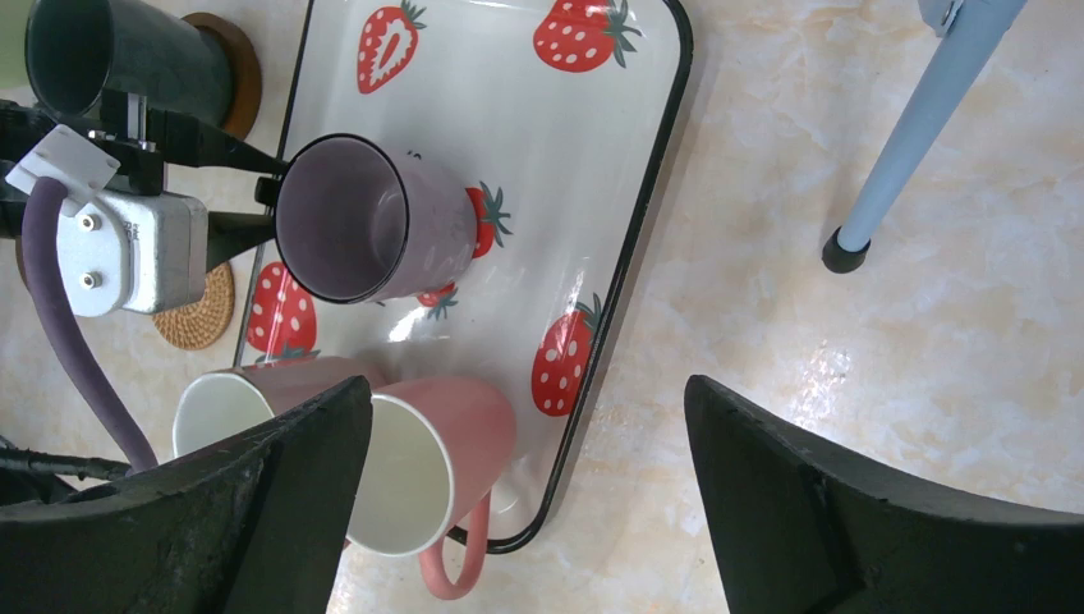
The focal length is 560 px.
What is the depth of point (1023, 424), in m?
0.265
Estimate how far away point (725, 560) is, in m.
0.118
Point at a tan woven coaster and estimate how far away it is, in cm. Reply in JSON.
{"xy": [189, 325], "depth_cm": 45.0}
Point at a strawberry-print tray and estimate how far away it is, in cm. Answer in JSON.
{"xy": [524, 90], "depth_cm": 34.1}
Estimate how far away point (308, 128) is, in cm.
39.5
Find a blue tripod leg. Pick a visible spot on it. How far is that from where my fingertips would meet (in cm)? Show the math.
Where the fingertips would meet: pixel (527, 387), depth: about 14.9 cm
Blue tripod leg: pixel (973, 35), depth: about 14.5 cm
Forward = object depth - fingertip depth = 14.5 - 14.9 = -0.4 cm
Right of the fingertips: about 11.8 cm
Down from the fingertips: about -9.3 cm
Total distance = sqrt(forward^2 + right^2 + down^2) = sqrt((-0.4)^2 + 11.8^2 + (-9.3)^2) = 15.0 cm
